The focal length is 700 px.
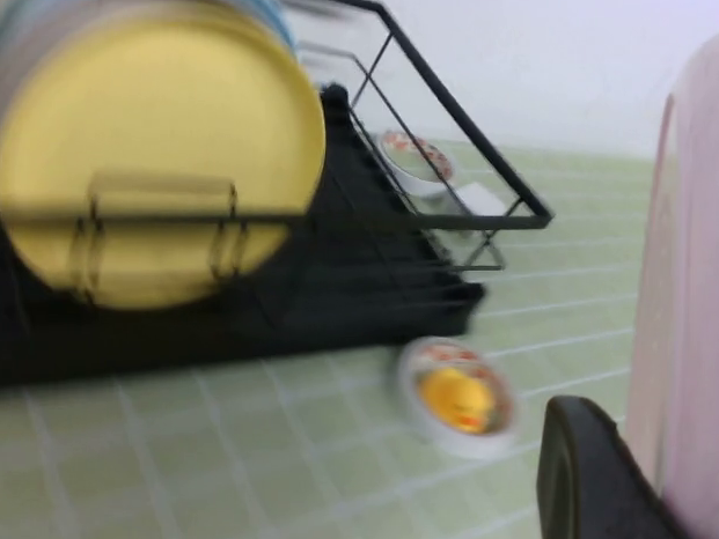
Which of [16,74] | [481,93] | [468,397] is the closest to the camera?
[16,74]

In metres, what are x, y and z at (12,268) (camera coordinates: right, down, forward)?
(-0.209, 0.000, 0.424)

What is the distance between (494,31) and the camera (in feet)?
2.52

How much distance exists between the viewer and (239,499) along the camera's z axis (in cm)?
41.1

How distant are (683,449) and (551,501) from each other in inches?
0.85

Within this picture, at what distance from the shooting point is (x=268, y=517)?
410 mm

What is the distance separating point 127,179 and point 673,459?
369 mm

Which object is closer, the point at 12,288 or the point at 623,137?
the point at 12,288

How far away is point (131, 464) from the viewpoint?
0.40 meters

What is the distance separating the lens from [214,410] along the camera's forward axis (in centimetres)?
44.9

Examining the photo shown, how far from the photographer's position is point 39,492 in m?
0.37

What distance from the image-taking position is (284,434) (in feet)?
1.50

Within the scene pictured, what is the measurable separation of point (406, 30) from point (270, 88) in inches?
13.38

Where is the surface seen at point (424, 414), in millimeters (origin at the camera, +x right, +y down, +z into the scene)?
(45, 101, 485)

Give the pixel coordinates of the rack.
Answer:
[457,209]

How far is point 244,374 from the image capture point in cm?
48.0

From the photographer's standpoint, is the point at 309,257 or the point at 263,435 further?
the point at 309,257

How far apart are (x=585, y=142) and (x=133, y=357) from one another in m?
0.74
